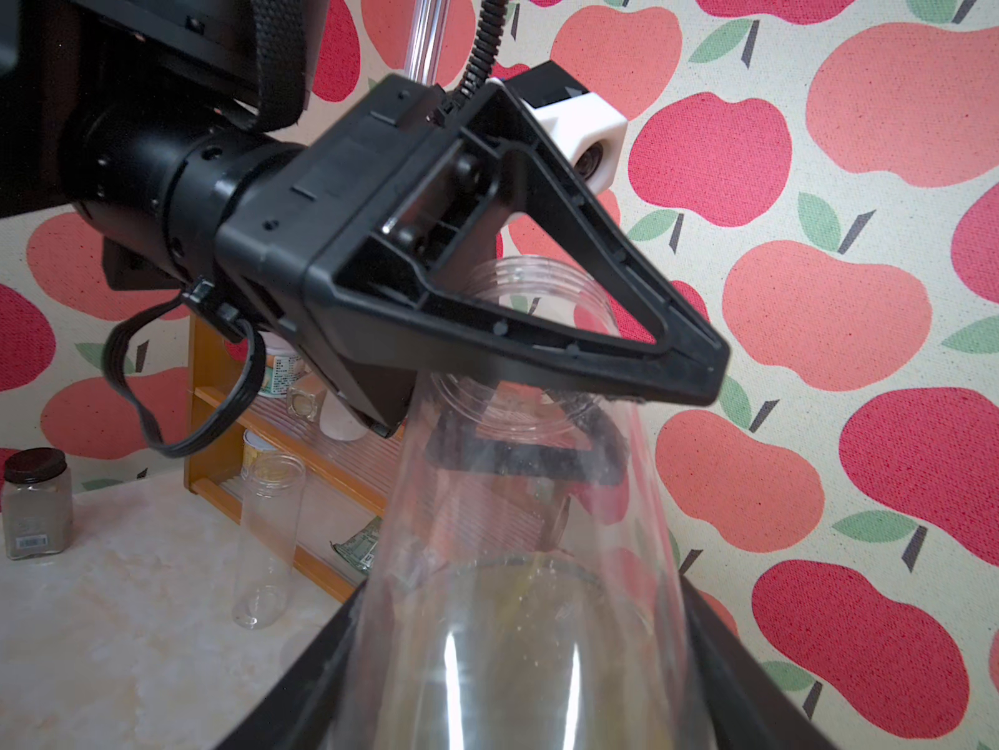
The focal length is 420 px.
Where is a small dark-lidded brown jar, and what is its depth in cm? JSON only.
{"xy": [37, 503], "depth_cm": 44.1}
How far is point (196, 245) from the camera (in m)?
0.122
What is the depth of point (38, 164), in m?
0.107
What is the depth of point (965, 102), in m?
0.388
